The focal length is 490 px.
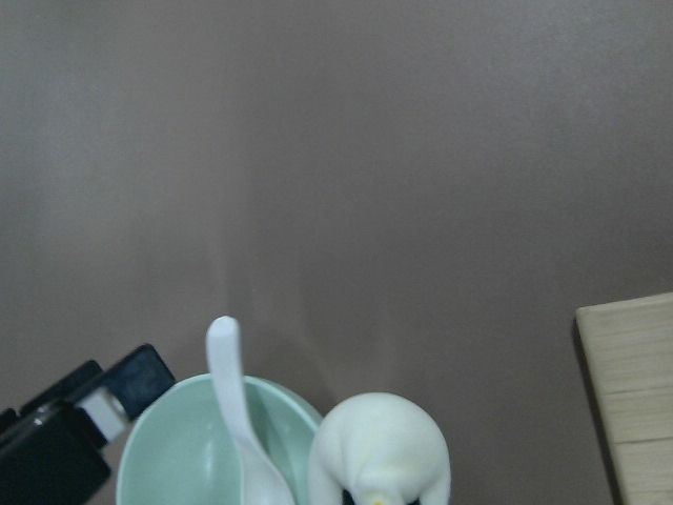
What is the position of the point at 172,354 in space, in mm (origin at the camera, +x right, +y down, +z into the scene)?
(-112, 70, 330)

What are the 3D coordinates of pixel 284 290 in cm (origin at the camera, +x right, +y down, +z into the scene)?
(-3.4, 2.5, 30.9)

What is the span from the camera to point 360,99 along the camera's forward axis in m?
0.30

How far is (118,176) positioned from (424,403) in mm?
269

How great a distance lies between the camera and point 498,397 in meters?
0.26

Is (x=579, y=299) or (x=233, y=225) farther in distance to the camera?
(x=233, y=225)

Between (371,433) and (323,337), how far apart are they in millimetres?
159

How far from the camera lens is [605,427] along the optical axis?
23.3 cm

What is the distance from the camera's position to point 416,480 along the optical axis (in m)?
0.13

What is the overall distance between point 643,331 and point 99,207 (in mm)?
356

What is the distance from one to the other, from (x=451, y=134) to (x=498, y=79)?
40mm

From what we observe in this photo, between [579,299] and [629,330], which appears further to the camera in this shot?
[579,299]

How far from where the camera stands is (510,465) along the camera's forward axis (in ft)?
0.84

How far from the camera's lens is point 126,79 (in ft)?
1.20

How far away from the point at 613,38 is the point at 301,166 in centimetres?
19.0

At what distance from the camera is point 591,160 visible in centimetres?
25.8

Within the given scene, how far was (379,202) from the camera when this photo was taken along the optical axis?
294 mm

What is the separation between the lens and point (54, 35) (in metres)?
0.40

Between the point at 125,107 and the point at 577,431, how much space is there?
0.36 m

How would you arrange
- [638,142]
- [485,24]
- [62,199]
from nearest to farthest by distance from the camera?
1. [638,142]
2. [485,24]
3. [62,199]

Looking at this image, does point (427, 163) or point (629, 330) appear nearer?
point (629, 330)

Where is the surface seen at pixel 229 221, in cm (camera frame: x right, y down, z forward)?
(-7.3, -2.0, 32.6)

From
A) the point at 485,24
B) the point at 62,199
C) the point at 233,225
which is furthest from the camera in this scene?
the point at 62,199
